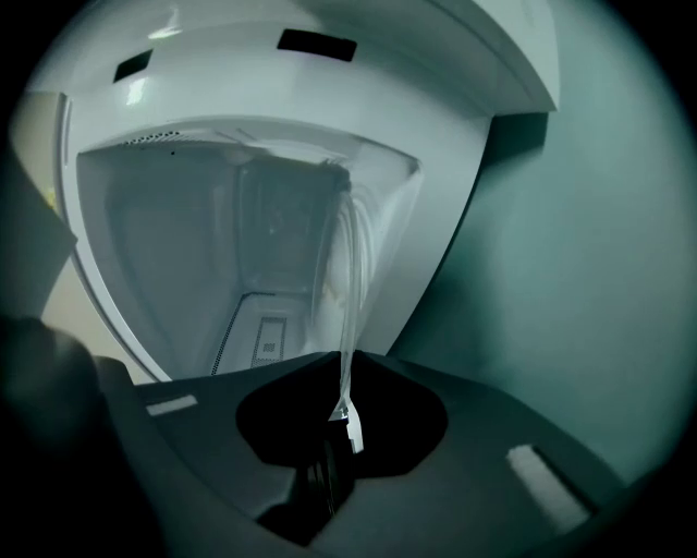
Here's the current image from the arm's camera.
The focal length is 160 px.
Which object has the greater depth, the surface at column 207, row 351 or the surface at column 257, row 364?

the surface at column 257, row 364

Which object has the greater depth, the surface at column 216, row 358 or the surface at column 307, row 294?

the surface at column 307, row 294

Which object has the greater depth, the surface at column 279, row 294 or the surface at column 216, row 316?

the surface at column 279, row 294

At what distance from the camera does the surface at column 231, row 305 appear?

296 millimetres

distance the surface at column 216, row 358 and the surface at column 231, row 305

117 millimetres

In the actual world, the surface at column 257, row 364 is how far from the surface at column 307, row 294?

192 millimetres

